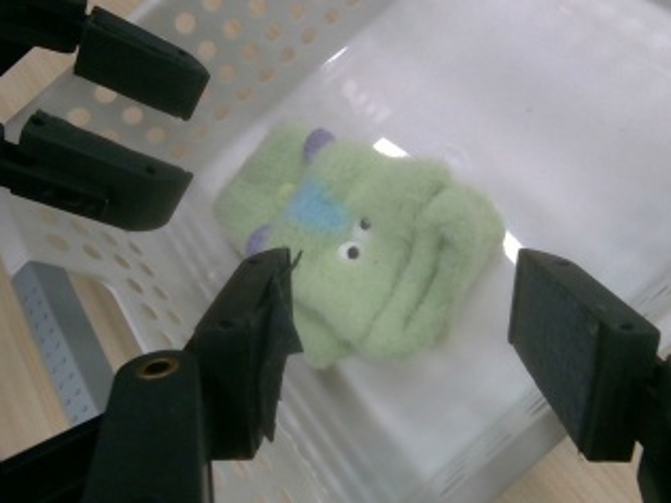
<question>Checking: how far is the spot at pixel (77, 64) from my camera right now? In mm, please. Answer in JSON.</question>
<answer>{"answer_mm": 155}</answer>
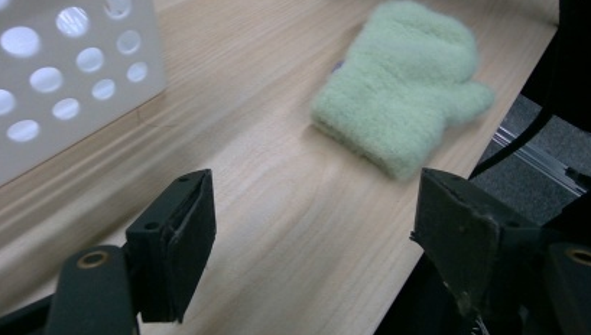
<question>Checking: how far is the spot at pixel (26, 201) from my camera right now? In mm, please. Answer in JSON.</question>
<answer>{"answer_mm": 113}</answer>
